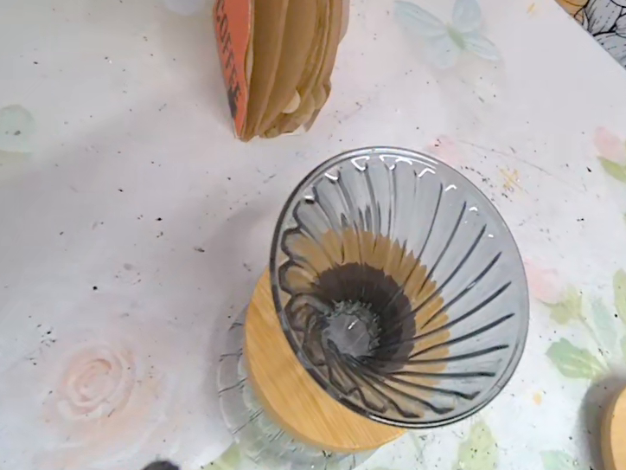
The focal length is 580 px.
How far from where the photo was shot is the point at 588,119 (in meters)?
0.548

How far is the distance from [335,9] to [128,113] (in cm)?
15.5

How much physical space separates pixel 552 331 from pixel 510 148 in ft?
0.527

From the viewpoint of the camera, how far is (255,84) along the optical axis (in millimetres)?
420

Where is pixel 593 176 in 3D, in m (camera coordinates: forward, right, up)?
(0.517, 0.270, 0.051)

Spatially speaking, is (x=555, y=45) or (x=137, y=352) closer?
(x=137, y=352)

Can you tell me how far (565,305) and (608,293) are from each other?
51 mm

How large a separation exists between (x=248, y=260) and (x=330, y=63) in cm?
14.1

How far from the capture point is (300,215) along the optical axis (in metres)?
0.242

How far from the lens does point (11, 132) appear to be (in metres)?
0.417

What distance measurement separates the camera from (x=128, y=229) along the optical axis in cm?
40.7

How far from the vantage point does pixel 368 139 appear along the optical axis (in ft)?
1.561

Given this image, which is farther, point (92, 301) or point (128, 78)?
point (128, 78)

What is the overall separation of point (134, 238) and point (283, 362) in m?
0.165

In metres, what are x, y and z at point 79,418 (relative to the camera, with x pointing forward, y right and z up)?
(0.361, -0.113, -0.086)

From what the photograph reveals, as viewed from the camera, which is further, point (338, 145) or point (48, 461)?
point (338, 145)

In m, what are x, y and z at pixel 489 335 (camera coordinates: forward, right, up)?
(0.248, 0.077, -0.041)

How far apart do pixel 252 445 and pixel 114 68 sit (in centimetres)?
25.7

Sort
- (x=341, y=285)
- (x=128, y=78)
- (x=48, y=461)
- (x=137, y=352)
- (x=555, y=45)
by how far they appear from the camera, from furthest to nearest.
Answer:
(x=555, y=45) → (x=128, y=78) → (x=137, y=352) → (x=48, y=461) → (x=341, y=285)

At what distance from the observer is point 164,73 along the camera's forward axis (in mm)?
460

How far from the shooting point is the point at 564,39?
0.591 metres

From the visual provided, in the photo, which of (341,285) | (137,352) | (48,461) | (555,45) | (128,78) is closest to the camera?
(341,285)

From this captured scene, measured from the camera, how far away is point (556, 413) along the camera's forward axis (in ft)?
1.352
